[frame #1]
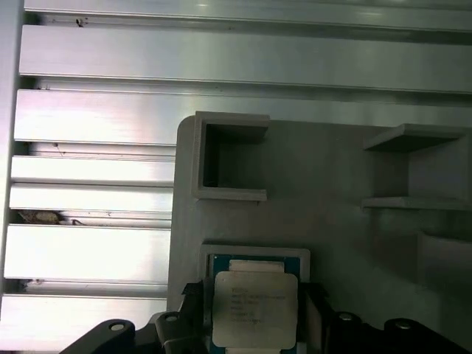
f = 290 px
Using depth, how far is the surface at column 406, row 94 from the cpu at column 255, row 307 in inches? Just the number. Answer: 6.1
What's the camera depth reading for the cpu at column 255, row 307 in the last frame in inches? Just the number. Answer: 5.6
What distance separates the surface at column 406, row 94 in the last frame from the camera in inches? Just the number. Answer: 7.0
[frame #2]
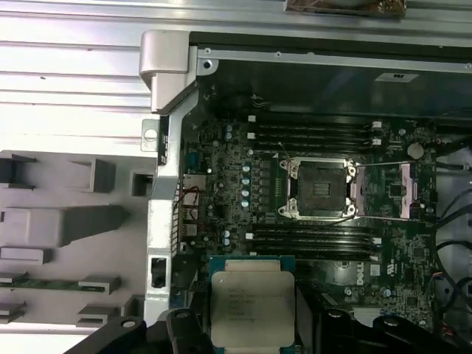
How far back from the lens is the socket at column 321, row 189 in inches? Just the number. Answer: 13.8
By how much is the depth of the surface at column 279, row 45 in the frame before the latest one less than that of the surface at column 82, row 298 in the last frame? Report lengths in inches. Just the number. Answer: 6.8
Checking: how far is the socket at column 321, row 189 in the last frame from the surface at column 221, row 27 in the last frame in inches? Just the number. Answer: 9.6
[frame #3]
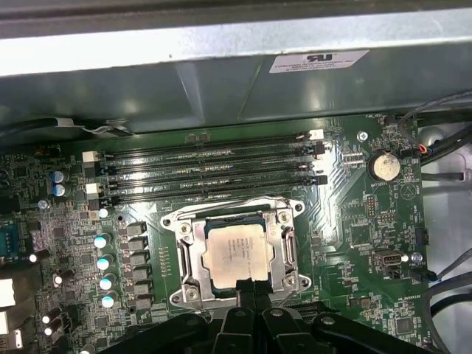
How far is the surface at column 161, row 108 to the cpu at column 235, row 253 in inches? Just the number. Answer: 4.3
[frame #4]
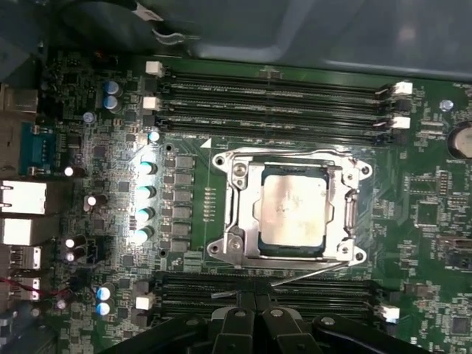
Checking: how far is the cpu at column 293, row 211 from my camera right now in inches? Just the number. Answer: 7.2
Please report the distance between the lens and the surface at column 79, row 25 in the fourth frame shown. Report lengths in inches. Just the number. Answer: 5.8
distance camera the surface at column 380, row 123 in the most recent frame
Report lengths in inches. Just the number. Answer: 7.3
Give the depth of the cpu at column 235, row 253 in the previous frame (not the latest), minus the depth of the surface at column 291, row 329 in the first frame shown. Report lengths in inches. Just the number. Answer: 2.4
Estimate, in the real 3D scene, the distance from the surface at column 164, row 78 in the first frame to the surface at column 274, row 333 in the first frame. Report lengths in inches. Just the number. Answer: 6.0
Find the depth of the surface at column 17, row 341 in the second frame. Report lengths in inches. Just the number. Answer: 13.9
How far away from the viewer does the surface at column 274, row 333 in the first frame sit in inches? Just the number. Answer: 5.6
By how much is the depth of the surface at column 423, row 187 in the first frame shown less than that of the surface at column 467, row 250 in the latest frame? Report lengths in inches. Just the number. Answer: 1.0
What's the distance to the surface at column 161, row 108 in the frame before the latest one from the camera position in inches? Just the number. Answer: 6.1
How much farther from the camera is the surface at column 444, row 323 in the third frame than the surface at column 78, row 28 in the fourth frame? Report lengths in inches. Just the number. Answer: 3.5
